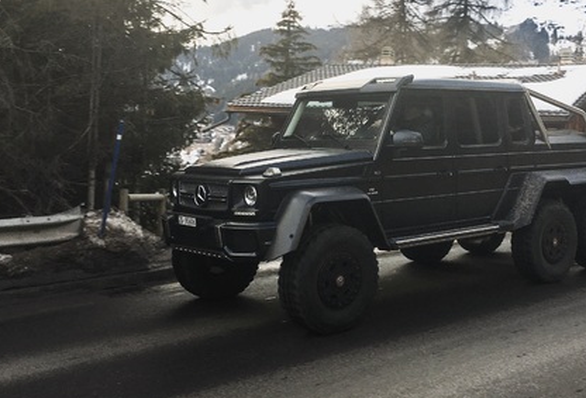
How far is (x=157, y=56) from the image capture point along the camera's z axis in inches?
449

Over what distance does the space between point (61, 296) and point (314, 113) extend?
3.28 meters

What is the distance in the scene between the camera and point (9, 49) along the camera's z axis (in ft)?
34.1

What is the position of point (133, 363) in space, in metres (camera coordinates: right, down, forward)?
(-1.19, 1.23, 5.25)

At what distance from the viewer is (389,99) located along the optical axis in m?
6.46

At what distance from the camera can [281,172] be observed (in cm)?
573

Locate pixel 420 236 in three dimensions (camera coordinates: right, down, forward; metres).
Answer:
(1.24, 0.37, 6.50)

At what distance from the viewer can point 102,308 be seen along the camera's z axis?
682cm

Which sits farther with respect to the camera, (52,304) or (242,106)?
(242,106)

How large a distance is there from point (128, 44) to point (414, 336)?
750 centimetres

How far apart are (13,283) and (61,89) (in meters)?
4.08

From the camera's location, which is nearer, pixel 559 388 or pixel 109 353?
pixel 559 388

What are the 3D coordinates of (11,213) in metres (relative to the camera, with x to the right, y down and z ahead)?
(-4.54, 0.21, 11.35)

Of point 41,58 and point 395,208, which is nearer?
point 395,208

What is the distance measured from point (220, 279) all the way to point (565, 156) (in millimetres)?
4258

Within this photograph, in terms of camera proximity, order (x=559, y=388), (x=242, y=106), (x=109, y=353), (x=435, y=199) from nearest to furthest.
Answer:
(x=559, y=388), (x=109, y=353), (x=435, y=199), (x=242, y=106)

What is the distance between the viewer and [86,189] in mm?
12040

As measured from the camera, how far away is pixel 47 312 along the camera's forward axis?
6703 mm

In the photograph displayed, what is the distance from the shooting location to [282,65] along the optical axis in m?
47.1

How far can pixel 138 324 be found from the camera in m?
6.26

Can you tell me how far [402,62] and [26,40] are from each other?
33.8 metres

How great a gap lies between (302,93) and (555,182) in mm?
3049

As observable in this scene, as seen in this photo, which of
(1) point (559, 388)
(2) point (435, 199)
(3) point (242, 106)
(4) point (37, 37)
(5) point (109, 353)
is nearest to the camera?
(1) point (559, 388)
